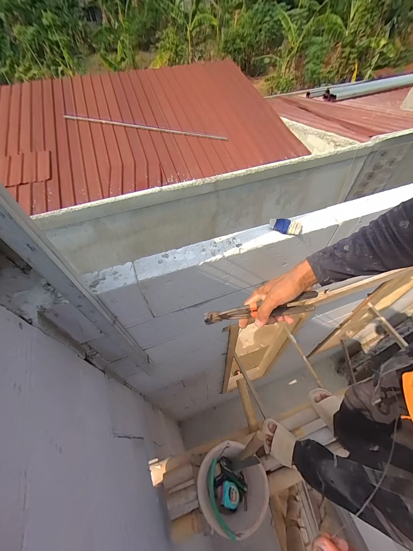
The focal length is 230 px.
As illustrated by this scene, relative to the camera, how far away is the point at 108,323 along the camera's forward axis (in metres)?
0.579

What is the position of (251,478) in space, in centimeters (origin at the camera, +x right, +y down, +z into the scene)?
(18.7, 84.9, 94.6)

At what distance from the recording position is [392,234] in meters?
0.348

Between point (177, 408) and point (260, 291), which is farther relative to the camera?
point (177, 408)

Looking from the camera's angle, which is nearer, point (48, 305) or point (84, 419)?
point (48, 305)

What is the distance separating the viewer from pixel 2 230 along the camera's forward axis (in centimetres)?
31.2

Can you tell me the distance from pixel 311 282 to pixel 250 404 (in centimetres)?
103.7

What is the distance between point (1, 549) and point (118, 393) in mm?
669

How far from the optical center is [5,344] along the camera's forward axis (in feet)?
1.289

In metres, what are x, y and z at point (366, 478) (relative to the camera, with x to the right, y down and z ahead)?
(0.315, 0.399, 0.443)

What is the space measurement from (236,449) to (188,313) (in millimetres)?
599

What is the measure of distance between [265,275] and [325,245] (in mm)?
212

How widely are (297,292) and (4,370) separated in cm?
50.8

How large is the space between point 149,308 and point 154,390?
0.863 metres

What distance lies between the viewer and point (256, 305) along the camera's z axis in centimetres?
44.1

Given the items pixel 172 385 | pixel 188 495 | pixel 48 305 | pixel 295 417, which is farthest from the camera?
pixel 172 385

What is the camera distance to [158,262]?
0.587 m

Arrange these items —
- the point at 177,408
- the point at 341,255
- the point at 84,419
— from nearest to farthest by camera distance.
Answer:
the point at 341,255, the point at 84,419, the point at 177,408

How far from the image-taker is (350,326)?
2221 millimetres

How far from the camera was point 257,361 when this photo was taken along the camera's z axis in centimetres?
241.7

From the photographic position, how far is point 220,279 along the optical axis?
678 mm

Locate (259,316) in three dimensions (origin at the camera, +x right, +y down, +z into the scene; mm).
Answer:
(97, 76, 416)

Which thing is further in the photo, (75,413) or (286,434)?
(286,434)
